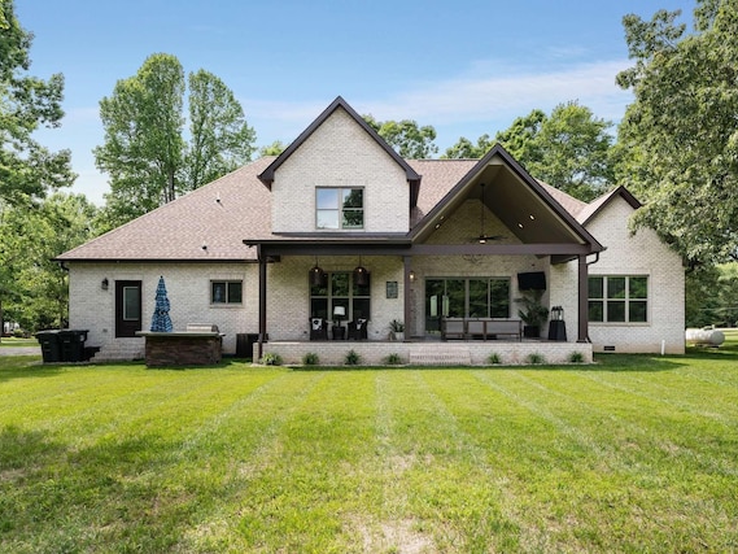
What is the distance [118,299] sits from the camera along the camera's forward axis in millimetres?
17085

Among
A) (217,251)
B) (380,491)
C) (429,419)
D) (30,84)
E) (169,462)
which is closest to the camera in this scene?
(380,491)

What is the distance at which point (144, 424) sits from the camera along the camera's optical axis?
697cm

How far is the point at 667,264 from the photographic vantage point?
1726 cm

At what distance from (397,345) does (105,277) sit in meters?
10.3

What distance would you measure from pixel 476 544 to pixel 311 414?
14.0 feet

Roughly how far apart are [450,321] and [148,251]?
10.5 meters

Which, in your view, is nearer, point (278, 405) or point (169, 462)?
point (169, 462)

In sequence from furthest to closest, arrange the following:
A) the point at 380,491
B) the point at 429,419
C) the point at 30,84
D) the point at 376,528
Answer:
the point at 30,84 → the point at 429,419 → the point at 380,491 → the point at 376,528

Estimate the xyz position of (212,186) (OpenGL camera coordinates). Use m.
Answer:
(-6.41, 3.72, -20.39)

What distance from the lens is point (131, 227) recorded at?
18.2m

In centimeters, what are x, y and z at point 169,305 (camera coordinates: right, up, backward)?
(-625, -90, -1567)

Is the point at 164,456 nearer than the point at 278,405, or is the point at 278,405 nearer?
the point at 164,456

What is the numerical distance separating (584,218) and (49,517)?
1734 cm

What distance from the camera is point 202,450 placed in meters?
5.69

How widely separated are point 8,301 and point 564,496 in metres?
33.8

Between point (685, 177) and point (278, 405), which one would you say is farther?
point (685, 177)

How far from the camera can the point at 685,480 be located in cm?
462

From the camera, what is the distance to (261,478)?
4822 millimetres

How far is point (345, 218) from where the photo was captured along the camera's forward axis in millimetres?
16006

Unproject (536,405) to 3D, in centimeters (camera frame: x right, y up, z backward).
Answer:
(274, -210, -794)

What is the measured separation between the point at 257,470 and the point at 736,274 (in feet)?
107

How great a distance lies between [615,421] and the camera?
6.84 m
